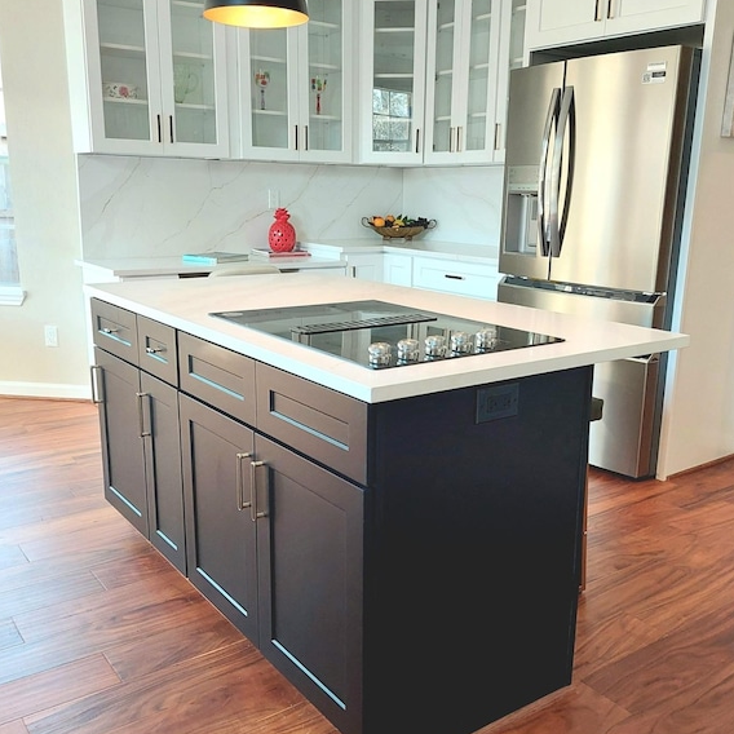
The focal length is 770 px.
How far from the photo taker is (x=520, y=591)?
1.82 metres

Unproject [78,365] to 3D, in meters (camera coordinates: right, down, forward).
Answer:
(-1.71, -0.01, 4.57)

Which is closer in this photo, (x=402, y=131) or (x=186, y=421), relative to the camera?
(x=186, y=421)

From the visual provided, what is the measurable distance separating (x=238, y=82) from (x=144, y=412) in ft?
8.32

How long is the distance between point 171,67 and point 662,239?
2.62 meters

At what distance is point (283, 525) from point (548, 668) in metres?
0.78

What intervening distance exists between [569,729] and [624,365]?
188cm

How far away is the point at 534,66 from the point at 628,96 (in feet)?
1.78

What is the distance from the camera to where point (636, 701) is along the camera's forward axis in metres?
1.94

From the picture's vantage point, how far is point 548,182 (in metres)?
3.40

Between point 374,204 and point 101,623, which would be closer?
point 101,623

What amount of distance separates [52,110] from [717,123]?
11.0 feet

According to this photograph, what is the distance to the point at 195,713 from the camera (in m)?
1.88

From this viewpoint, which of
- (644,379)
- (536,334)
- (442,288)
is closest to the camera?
(536,334)

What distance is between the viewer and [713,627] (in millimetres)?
2281

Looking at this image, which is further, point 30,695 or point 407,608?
point 30,695

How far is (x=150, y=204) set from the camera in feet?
14.7

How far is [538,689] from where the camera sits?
6.30ft

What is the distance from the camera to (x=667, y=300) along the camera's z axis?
3.21 m

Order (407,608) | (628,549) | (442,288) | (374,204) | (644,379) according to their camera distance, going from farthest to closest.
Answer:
(374,204), (442,288), (644,379), (628,549), (407,608)

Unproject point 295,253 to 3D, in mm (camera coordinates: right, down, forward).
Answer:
(-429, -676, 4621)

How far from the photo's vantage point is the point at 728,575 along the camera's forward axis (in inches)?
102

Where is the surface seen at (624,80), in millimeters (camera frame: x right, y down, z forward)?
(1037, -1151, 3110)
